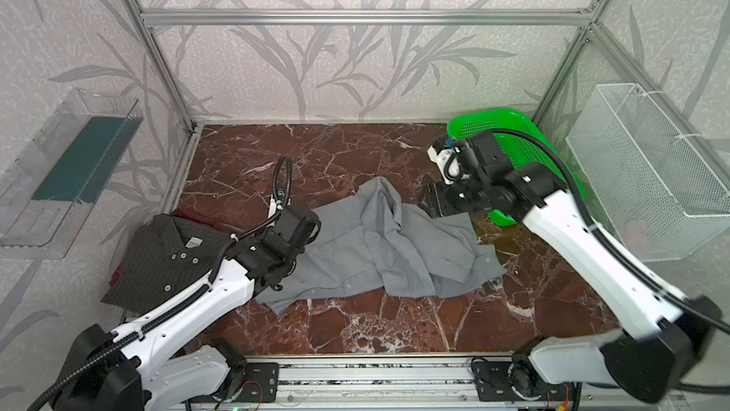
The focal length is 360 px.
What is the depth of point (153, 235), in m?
0.903
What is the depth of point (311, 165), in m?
1.138
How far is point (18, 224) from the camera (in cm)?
63.3
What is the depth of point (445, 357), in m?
0.812
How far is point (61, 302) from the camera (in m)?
0.736
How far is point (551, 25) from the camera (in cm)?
101.9
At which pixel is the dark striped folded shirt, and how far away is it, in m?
(162, 246), 0.887 m
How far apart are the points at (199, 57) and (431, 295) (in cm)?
92.4
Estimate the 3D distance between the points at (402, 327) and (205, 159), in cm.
76.2
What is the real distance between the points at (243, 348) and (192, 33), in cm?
83.1
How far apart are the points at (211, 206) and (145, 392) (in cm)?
65.2
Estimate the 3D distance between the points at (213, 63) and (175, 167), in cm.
36.5
